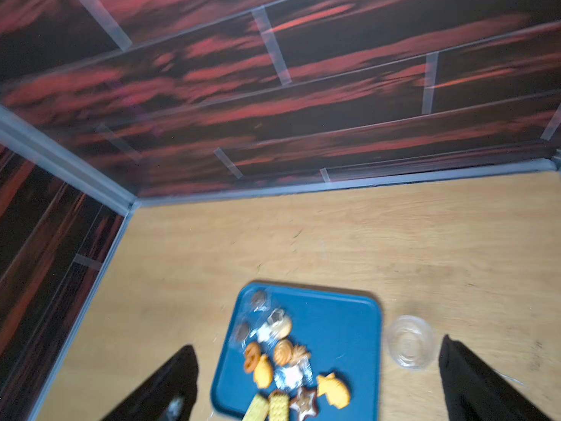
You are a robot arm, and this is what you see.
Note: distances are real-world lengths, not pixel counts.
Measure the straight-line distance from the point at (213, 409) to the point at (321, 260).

32.5 cm

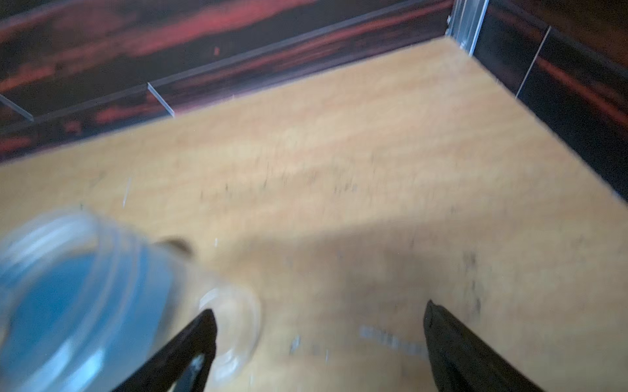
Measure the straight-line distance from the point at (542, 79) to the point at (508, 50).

6.7 cm

